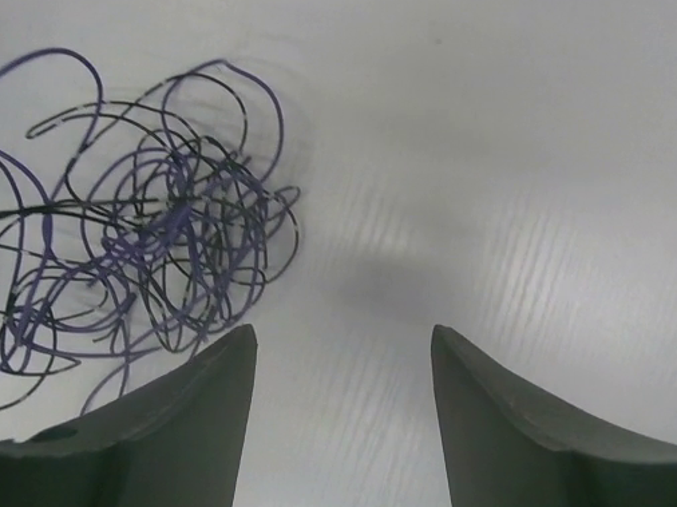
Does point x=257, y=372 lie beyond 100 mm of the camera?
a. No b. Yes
b. Yes
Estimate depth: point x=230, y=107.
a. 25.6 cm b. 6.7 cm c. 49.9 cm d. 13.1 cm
a. 25.6 cm
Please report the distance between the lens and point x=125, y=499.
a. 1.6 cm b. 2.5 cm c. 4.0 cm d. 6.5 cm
d. 6.5 cm
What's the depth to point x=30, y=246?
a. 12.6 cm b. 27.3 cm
b. 27.3 cm
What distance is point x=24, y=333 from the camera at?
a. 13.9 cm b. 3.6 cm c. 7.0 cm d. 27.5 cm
d. 27.5 cm
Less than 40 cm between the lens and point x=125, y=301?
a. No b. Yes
b. Yes
